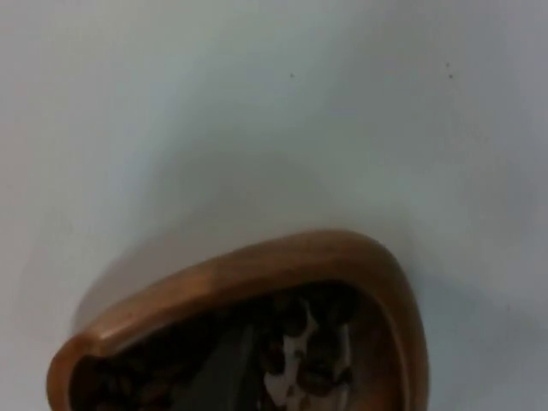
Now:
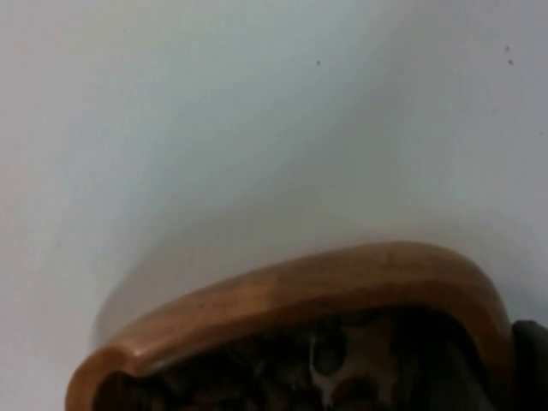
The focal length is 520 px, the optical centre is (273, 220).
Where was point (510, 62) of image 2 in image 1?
[450, 77]
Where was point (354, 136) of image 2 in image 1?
[326, 135]
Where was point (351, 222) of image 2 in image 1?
[323, 207]
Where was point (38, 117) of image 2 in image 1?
[65, 116]
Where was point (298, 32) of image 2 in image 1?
[280, 49]
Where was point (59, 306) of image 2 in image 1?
[77, 275]
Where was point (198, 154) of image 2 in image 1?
[197, 148]
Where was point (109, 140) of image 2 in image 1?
[123, 136]
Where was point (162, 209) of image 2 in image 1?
[166, 194]
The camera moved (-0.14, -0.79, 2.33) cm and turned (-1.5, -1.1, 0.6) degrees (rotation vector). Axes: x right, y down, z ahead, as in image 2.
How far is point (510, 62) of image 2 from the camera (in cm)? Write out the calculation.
Match in image 1: (450, 77)
Lens distortion: small
Without the rotation = (450, 77) rotated by (1.5, 1.1, -0.6) degrees = (461, 59)
Parallax in x = 461 - 510 = -49 px
Pixels from centre = 461 - 273 = 188 px
Depth = (focal length · move right - pixels from centre · move ahead) / parallax = (520 · (-0.14) - 188 · 2.33) / (-49) = (-72.8 - 438.04) / (-49) = -510.84 / (-49) = 10.4 cm
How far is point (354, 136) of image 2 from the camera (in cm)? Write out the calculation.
Match in image 1: (326, 135)
Lens distortion: small
Without the rotation = (326, 135) rotated by (1.5, 1.1, -0.6) degrees = (335, 120)
Parallax in x = 335 - 354 = -19 px
Pixels from centre = 335 - 273 = 62 px
Depth = (focal length · move right - pixels from centre · move ahead) / parallax = (520 · (-0.14) - 62 · 2.33) / (-19) = (-72.8 - 144.46) / (-19) = -217.26 / (-19) = 11.4 cm
